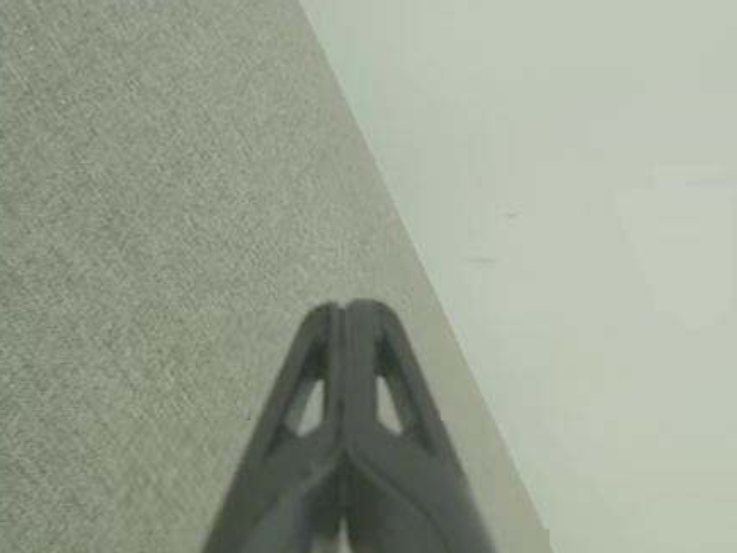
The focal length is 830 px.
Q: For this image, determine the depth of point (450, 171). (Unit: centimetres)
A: 66.2cm
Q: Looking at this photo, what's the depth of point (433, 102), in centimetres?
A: 63.8cm
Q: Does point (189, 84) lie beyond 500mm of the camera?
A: no
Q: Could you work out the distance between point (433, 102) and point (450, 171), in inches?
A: 2.2in
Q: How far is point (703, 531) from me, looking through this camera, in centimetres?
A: 80.6cm
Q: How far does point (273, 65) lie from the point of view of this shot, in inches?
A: 15.8in
